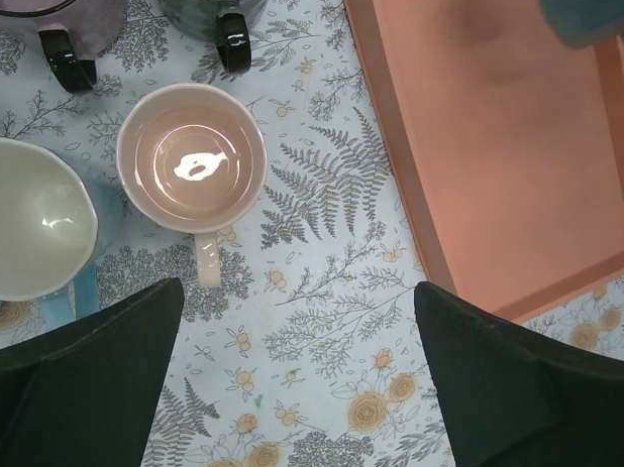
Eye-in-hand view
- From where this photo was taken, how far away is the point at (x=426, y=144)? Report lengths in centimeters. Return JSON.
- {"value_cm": 34.9}
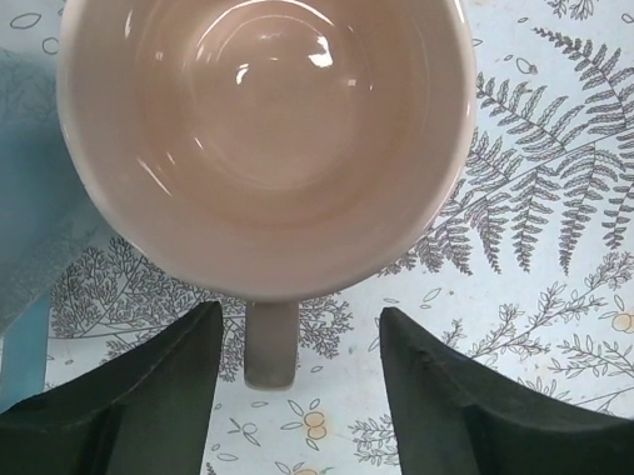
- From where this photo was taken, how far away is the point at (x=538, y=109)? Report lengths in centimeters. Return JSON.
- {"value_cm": 19.4}
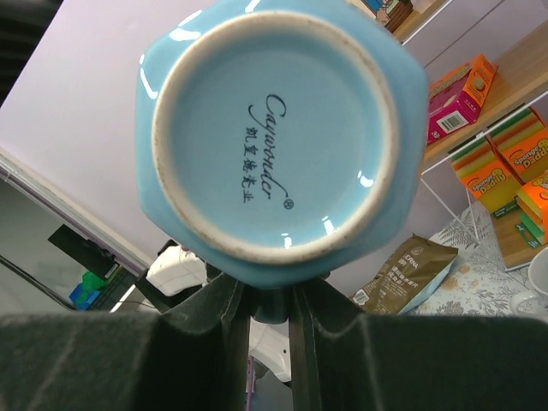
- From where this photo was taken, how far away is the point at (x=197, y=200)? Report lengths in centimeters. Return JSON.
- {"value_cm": 6.7}
